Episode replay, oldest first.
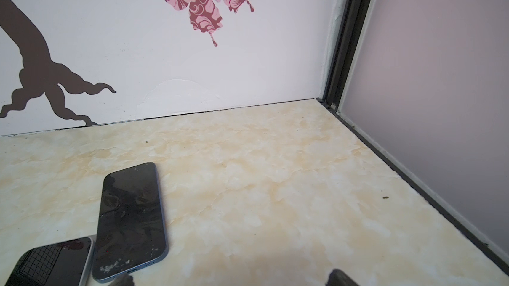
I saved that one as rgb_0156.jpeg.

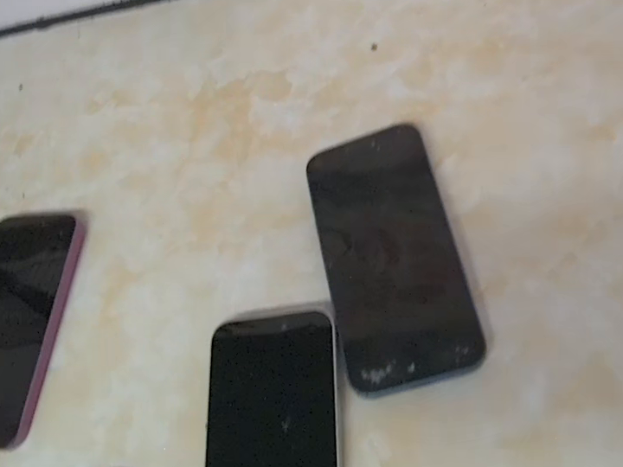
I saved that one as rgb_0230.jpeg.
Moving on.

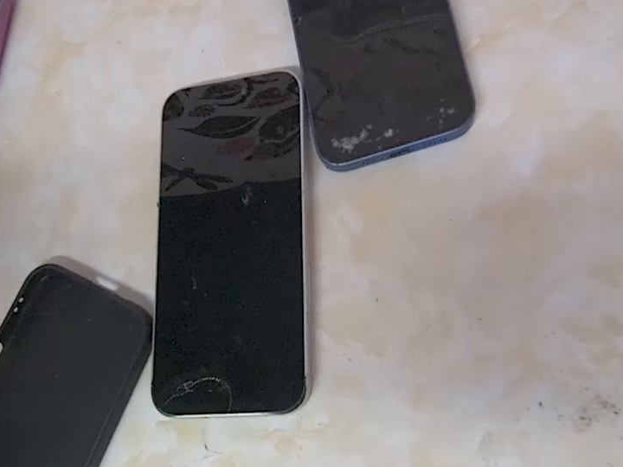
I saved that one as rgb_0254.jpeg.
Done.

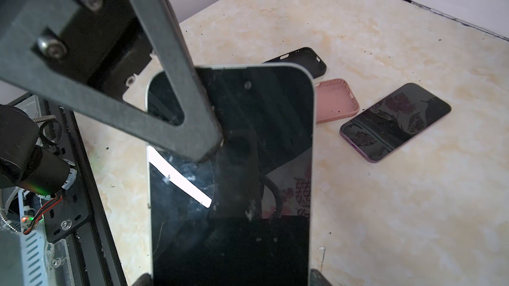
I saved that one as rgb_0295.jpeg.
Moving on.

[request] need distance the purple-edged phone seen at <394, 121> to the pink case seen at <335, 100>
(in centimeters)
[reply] 8.9 cm.
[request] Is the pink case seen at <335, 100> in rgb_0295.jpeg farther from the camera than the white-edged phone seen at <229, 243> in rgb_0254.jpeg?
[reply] Yes.
